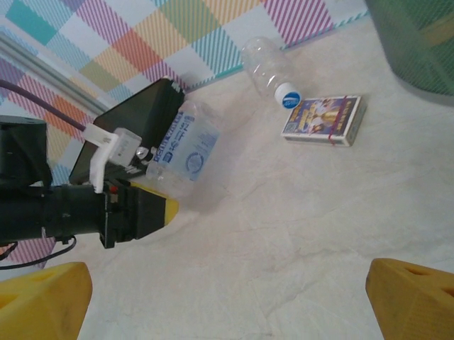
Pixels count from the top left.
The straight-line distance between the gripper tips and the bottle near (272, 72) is 0.341 m.
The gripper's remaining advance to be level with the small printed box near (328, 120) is 0.253 m.
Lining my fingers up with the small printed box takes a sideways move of 0.121 m to the right.
